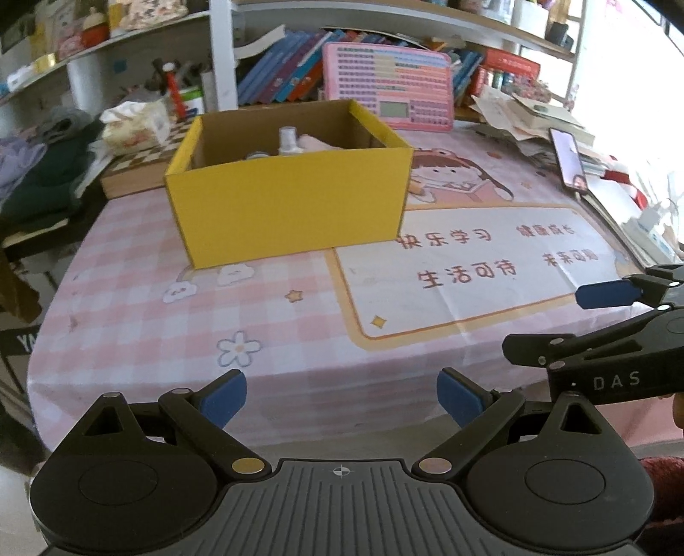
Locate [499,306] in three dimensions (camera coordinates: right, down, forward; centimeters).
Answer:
(16.7, 1.2, 31.0)

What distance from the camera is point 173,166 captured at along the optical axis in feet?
0.830

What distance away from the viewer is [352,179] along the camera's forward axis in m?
0.295

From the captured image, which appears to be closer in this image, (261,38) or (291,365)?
(291,365)

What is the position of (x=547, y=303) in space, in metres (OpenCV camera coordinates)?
(0.238, 0.010, 0.315)

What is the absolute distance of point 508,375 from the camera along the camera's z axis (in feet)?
1.034

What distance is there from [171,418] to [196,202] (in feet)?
0.798

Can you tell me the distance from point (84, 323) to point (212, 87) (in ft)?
2.015

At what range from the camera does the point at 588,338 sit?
107mm

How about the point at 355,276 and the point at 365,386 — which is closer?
the point at 365,386

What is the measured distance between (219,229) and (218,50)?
488 mm

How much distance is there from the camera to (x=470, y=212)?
430 mm

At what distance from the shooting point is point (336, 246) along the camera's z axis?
357mm

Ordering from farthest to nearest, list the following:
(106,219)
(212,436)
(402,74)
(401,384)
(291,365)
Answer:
(402,74)
(106,219)
(401,384)
(291,365)
(212,436)

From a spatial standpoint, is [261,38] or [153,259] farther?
[261,38]

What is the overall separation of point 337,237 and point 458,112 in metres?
0.639

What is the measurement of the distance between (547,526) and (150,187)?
1.945ft

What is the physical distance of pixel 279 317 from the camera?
289 millimetres

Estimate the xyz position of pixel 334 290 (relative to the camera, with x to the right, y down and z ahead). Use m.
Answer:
(-0.008, -0.005, 0.314)

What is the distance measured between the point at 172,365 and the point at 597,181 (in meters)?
0.924

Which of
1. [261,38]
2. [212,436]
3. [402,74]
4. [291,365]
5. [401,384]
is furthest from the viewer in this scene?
[402,74]

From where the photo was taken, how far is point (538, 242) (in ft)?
1.294

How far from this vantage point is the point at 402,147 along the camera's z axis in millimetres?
301
